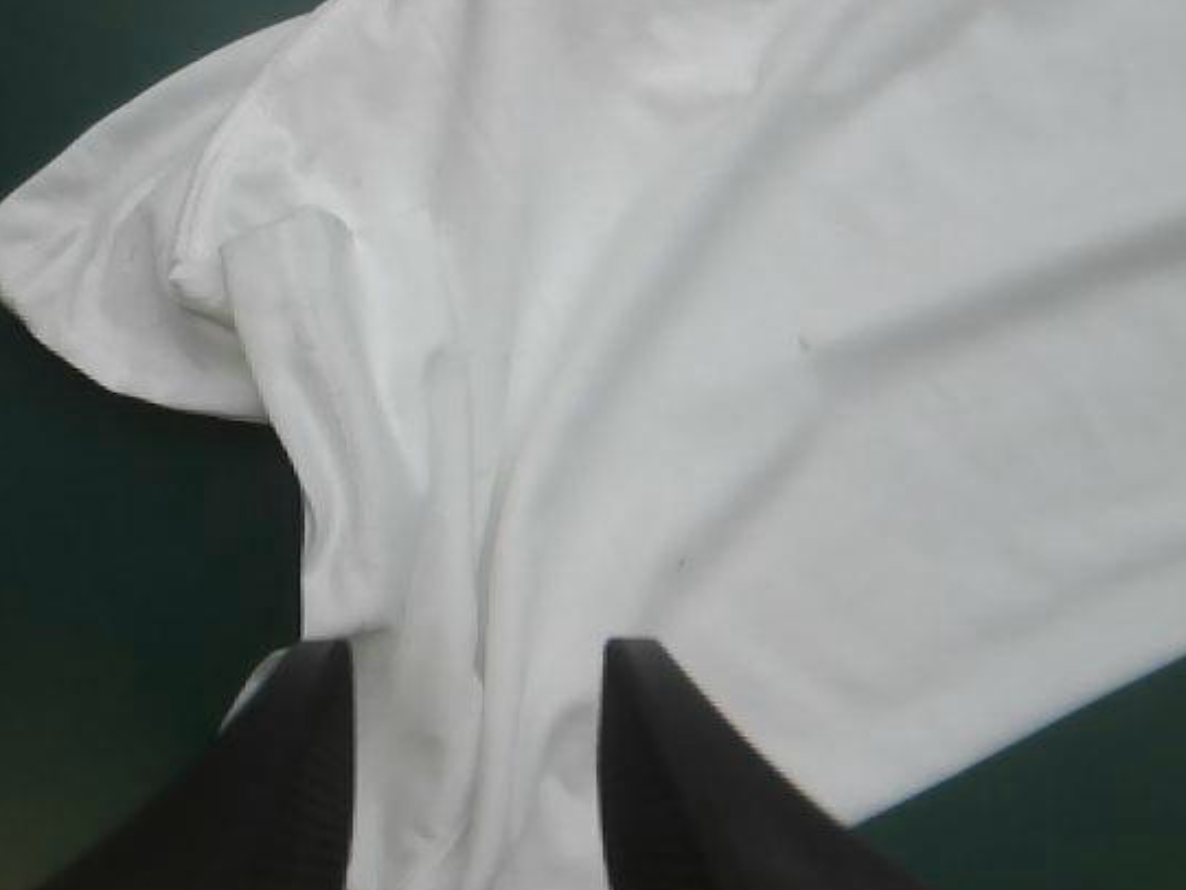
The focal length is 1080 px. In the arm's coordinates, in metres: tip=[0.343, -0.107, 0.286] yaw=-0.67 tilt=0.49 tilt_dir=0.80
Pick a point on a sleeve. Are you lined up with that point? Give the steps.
Sleeve: at (137, 288)
Going straight down, the gripper lands at: (449, 628)
Error right in the image ≈ -0.089 m
Error up in the image ≈ 0.101 m
Image right, in the arm's axes = (cos(yaw), sin(yaw)) = (cos(-0.67), sin(-0.67)) = (0.784, -0.621)
Image up, in the arm's axes = (-sin(yaw), cos(yaw)) = (0.621, 0.784)
Move = error right · image right + error up · image up = -0.089 · (0.784, -0.621) + 0.101 · (0.621, 0.784) = (-0.007, 0.134) m
Target = tip + move = (0.343, -0.107) + (-0.007, 0.134) = (0.336, 0.027) m
Distance to move = √((-0.007)² + 0.134²) = 0.134 m
Lined up (within 0.02 m)? 0.134 ≥ 0.02, so no
